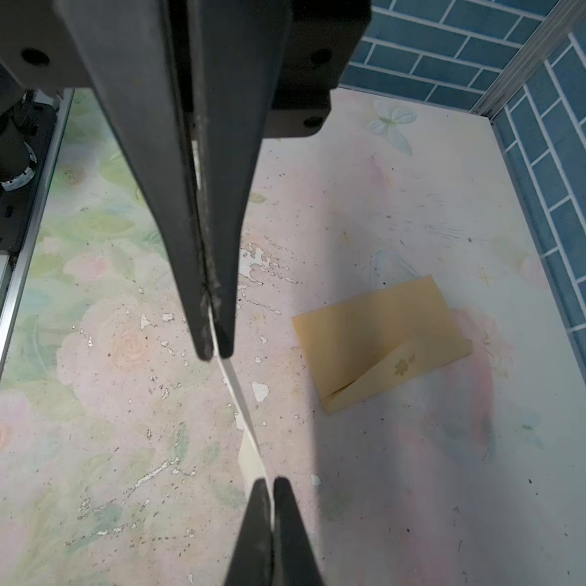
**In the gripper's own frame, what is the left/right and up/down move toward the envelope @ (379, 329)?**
Right by 146 mm; down by 124 mm.

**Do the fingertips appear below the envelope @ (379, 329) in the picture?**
Yes.

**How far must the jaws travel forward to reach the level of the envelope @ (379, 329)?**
296 mm.

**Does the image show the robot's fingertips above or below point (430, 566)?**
Above.

